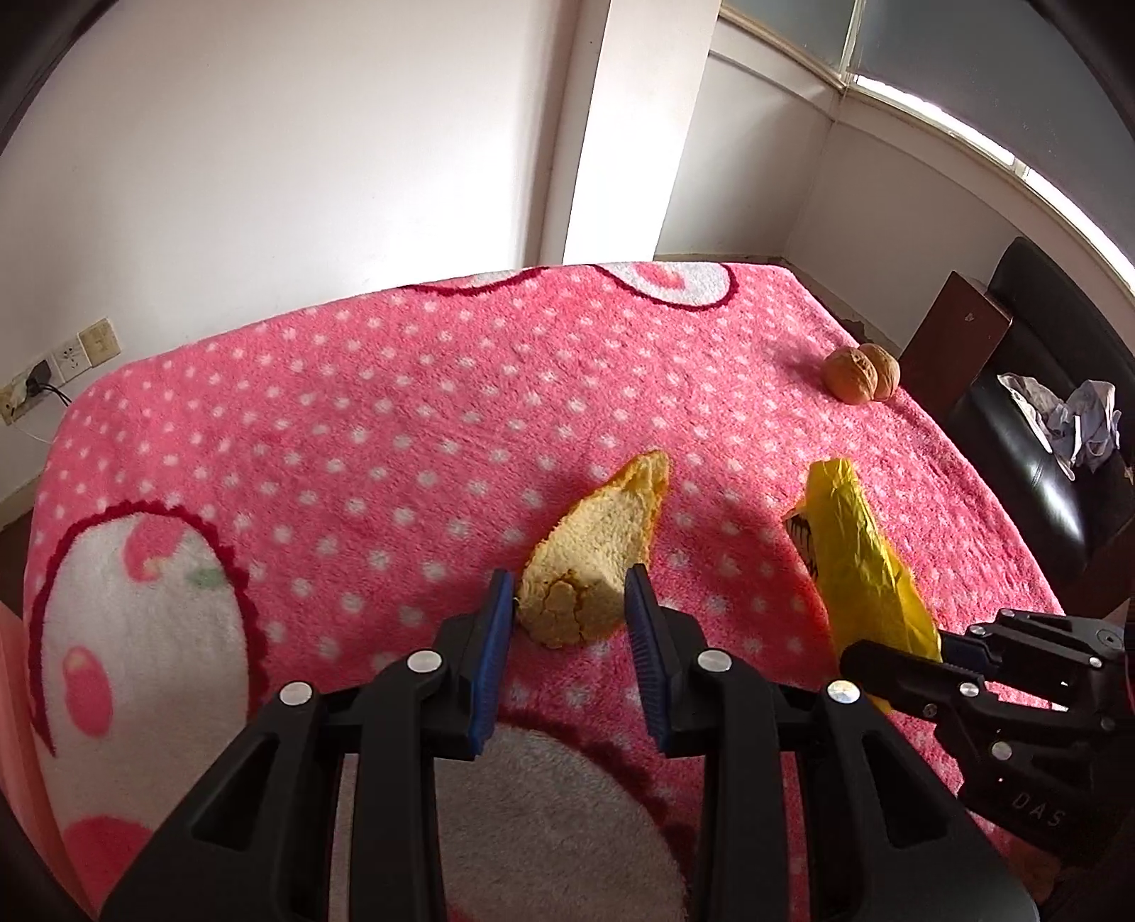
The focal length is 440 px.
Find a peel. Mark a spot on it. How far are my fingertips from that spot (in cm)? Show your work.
Where the fingertips would meet: pixel (568, 581), depth ≈ 13.1 cm
Peel: pixel (596, 559), depth ≈ 12.2 cm
Forward = object depth − fingertip depth = 12.2 − 13.1 = -0.9 cm
Right of the fingertips ≈ 0.8 cm
Down from the fingertips ≈ -0.9 cm
Total distance = √(forward² + right² + down²) = √((-0.9)² + 0.8² + (-0.9)²) = 1.5 cm
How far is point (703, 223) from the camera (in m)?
1.28
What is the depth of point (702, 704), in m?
0.07
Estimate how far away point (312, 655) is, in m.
0.10
